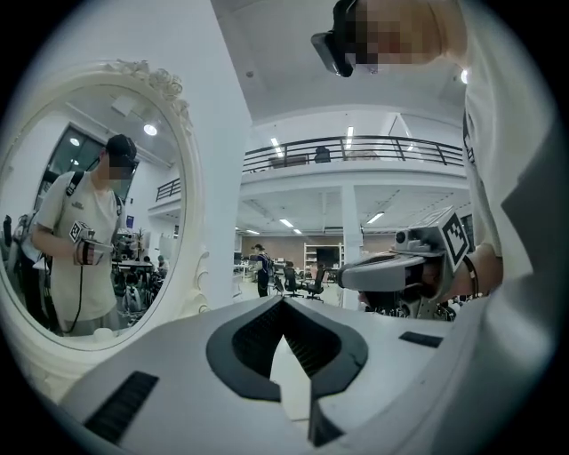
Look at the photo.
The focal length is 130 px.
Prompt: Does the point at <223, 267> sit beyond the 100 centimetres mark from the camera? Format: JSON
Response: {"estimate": false}

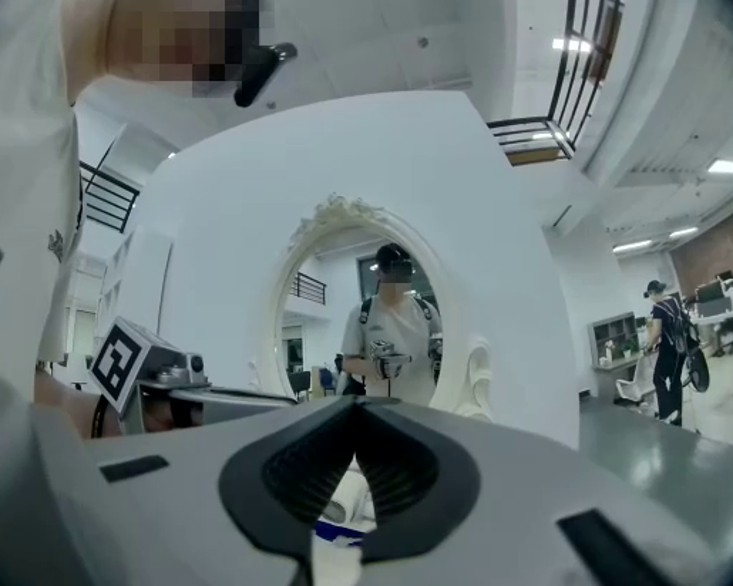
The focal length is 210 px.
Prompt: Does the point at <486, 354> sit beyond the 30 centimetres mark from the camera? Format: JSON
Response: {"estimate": true}

